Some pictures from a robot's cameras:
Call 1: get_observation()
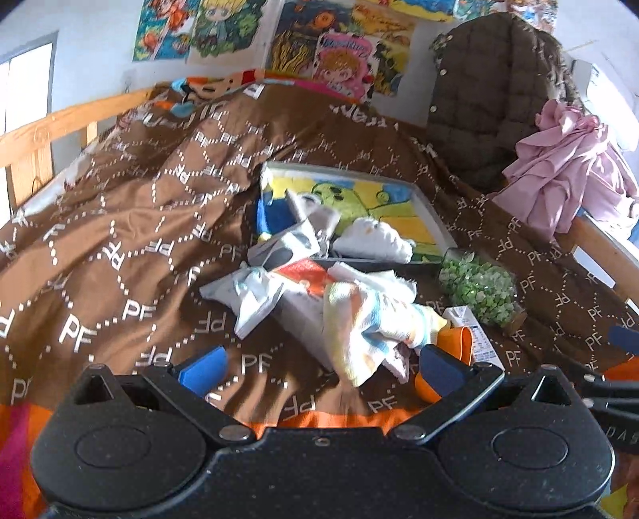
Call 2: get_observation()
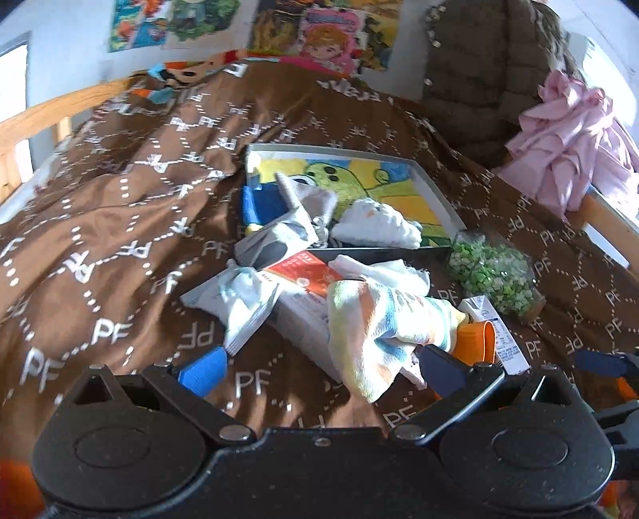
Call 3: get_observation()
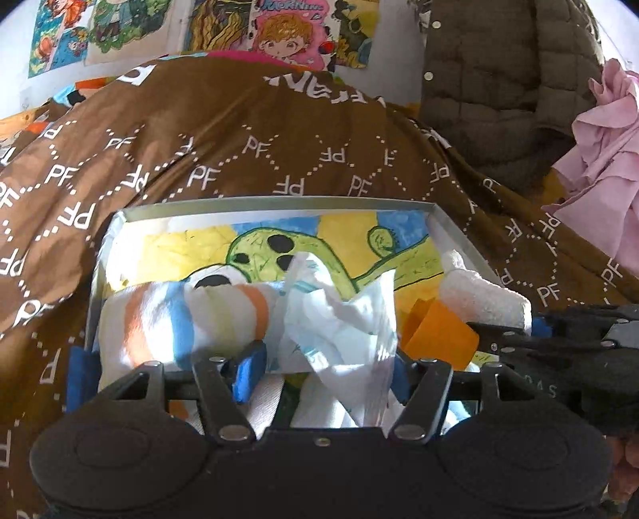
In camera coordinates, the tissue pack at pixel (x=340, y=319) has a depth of 134 mm.
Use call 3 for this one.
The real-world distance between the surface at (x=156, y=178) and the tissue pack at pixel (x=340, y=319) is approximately 251 mm.
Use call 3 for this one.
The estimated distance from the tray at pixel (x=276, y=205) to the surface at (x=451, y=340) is 206 mm.
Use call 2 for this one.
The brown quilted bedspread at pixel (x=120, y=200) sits 271 mm from the camera.
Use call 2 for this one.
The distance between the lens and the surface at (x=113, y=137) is 426 mm.
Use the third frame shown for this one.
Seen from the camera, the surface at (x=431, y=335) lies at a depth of 170 mm.
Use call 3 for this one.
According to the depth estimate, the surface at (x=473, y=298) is 184 mm from the camera.
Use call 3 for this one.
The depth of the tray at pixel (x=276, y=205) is 289 mm.
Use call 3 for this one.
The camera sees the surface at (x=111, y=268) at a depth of 189 mm.
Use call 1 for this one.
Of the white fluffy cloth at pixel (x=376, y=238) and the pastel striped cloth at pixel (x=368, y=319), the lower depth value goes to the pastel striped cloth.
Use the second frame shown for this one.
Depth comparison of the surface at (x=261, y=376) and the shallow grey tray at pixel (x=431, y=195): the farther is the shallow grey tray at pixel (x=431, y=195).
